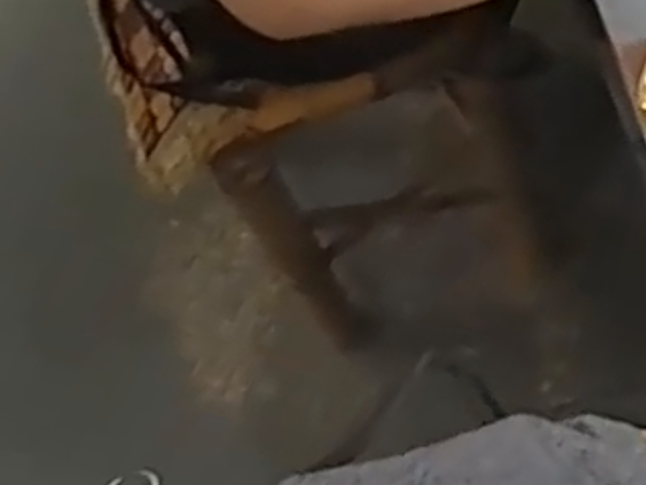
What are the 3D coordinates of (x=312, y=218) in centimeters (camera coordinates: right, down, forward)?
(-0.8, -2.5, 119.1)

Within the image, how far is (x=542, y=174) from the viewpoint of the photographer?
1.35 metres

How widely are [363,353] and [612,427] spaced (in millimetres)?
1000

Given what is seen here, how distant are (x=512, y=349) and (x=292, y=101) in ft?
1.88

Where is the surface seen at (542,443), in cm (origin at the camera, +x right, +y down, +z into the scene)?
(7.6, 7.1, 38.7)

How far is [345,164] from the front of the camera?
1.45 metres

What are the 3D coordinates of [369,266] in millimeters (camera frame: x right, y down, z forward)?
(58, 30, 1399)

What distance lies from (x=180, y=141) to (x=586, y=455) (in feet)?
2.11

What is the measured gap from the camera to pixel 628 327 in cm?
133.0

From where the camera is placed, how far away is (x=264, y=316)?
4.778 feet

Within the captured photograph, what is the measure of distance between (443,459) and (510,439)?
2.01 inches

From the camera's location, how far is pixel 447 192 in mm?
1199

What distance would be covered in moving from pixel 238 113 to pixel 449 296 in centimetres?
53.7

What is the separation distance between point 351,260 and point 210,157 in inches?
18.47

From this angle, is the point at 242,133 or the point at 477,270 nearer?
the point at 242,133

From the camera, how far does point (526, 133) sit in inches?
52.73

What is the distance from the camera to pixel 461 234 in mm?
1384

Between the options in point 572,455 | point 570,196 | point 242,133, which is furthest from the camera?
point 570,196

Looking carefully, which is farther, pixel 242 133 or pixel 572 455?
pixel 242 133

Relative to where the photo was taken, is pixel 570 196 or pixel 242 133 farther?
pixel 570 196

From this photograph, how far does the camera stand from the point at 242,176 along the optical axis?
1007 mm

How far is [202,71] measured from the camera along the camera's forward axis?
962 mm

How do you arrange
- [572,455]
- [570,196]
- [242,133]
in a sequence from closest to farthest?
[572,455] → [242,133] → [570,196]
